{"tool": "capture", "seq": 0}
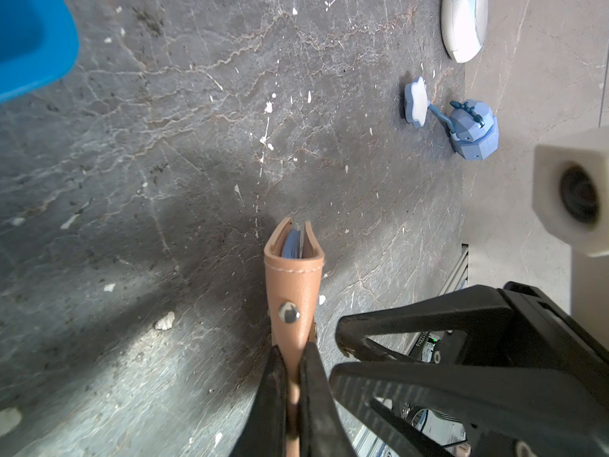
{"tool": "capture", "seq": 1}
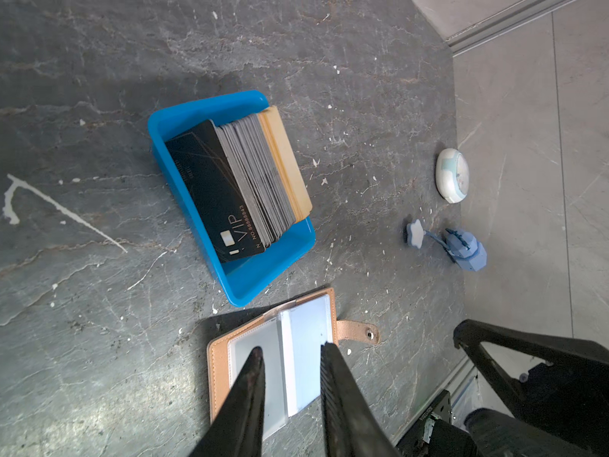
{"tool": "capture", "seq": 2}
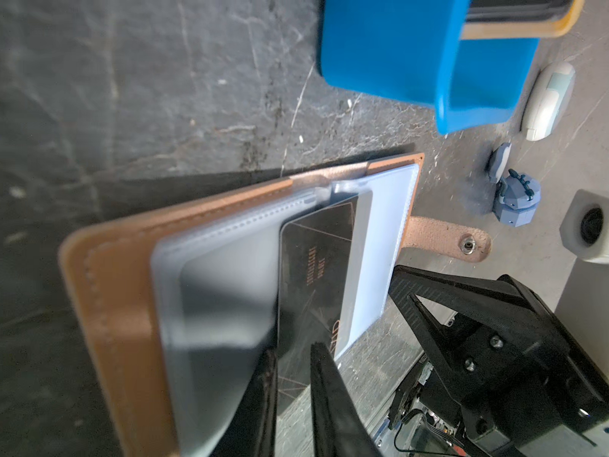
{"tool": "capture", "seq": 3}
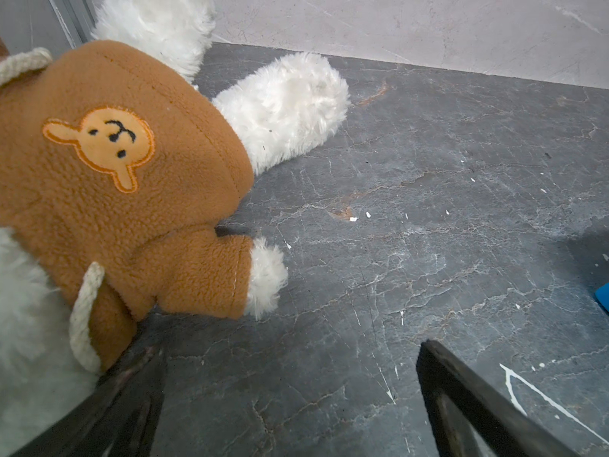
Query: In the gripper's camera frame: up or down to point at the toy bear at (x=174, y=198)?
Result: up
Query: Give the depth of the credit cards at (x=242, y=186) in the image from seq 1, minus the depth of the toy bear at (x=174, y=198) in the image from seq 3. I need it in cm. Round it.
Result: 5 cm
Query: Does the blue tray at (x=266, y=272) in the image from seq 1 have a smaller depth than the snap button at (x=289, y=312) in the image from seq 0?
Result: no
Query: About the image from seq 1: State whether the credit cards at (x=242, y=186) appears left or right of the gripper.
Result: left
